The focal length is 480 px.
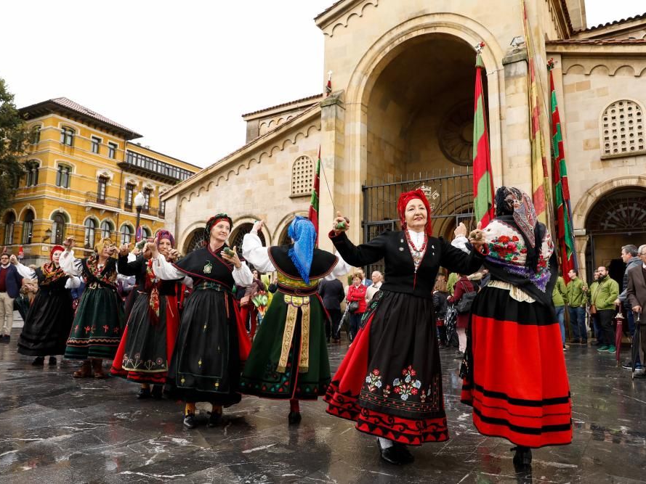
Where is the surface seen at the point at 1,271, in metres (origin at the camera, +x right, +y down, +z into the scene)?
(-7.59, 0.69, 11.46)

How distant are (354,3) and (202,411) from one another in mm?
13074

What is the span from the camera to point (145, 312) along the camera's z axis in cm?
508

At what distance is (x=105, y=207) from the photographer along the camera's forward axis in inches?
1501

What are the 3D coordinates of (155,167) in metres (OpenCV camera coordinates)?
(-14.88, -6.57, 42.79)

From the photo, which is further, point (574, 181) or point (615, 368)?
point (574, 181)

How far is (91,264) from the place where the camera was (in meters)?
6.45

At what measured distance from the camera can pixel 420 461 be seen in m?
3.09

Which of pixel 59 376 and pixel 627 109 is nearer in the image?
pixel 59 376

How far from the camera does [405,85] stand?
1529 cm

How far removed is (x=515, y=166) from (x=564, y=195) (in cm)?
187

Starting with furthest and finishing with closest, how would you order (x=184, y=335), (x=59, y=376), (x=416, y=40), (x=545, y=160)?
(x=416, y=40), (x=545, y=160), (x=59, y=376), (x=184, y=335)

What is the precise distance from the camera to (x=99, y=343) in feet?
20.3

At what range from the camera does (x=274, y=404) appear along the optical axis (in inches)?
193

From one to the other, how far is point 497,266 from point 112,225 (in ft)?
133

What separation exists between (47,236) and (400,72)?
1187 inches

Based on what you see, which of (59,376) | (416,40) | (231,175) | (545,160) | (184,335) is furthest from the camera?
(231,175)

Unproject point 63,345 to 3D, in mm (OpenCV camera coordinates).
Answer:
(-3906, 1566, 7286)

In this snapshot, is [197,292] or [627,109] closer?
[197,292]

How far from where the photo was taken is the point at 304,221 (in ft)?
14.3

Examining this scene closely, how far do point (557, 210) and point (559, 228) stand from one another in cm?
48

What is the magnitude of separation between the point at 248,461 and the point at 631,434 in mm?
2966

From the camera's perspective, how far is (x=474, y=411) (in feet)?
10.5
